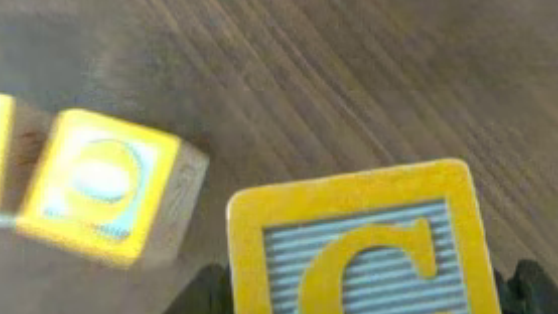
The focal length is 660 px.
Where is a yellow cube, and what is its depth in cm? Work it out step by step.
Pixel: (107, 208)
Edges: (90, 256), (136, 125)
Size in pixels = √((136 - 90)² + (256 - 125)²) = 139 px
Real size ≈ 3.1 cm
Depth = focal length × real size / size in pixels = 660 × 3.1 / 139 = 14.7 cm
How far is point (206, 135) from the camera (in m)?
0.186
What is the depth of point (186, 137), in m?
0.186
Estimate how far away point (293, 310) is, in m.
0.083
